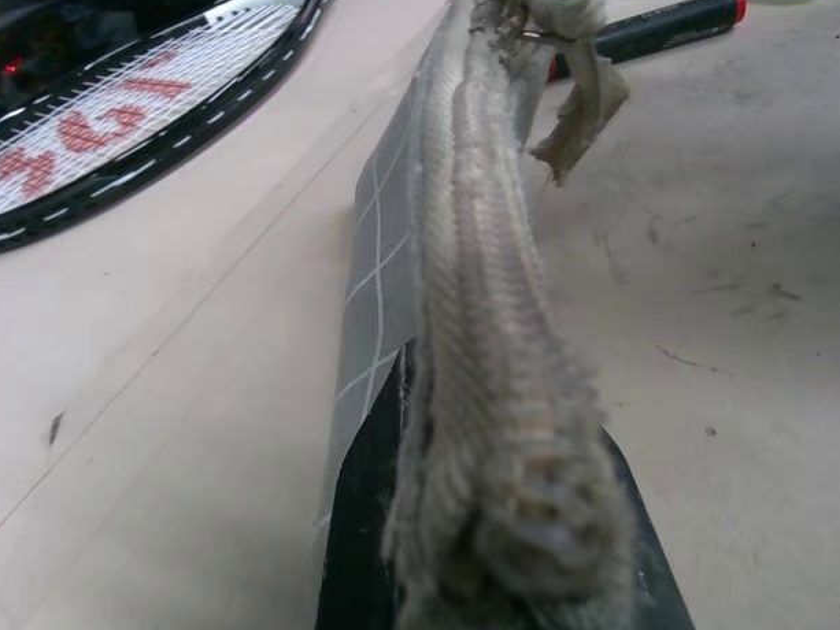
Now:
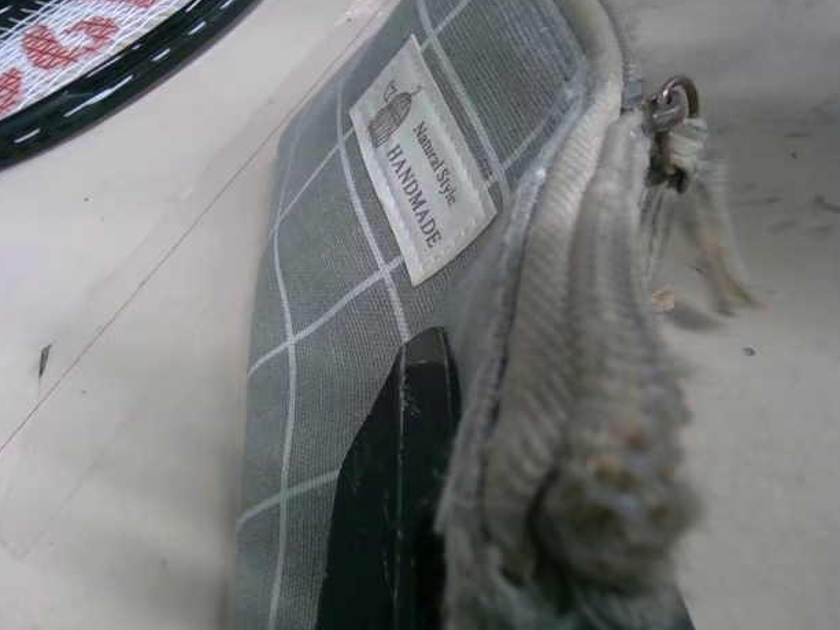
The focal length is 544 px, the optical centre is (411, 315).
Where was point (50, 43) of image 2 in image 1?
[82, 128]
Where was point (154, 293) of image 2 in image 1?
[162, 366]
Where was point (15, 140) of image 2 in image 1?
[45, 218]
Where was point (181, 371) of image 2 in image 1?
[184, 442]
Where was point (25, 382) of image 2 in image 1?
[35, 450]
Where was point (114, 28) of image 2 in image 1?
[141, 115]
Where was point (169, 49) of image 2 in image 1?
[189, 137]
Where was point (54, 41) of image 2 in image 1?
[86, 127]
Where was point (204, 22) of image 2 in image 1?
[223, 112]
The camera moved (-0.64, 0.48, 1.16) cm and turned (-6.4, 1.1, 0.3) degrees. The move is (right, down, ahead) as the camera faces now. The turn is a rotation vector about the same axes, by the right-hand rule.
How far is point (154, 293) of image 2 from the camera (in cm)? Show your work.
Same point in image 1: (162, 366)
Lens distortion: small
Without the rotation = (162, 366) rotated by (6.4, -1.1, -0.3) degrees = (150, 307)
Shift in y = 307 − 293 = 14 px
Pixels from centre = 307 − 315 = -8 px
Depth = (focal length × move down − pixels from centre × move ahead) / shift = (544 × 0.48 − (-8) × 1.16) / 14 = (261.12 − (-9.28)) / 14 = 270.4 / 14 = 19.3 cm
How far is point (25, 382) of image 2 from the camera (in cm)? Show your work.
Same point in image 1: (35, 450)
Lens distortion: small
Without the rotation = (35, 450) rotated by (6.4, -1.1, -0.3) degrees = (28, 390)
Shift in y = 390 − 382 = 8 px, too small to triangulate
Depth by eye ≈ 18.8 cm
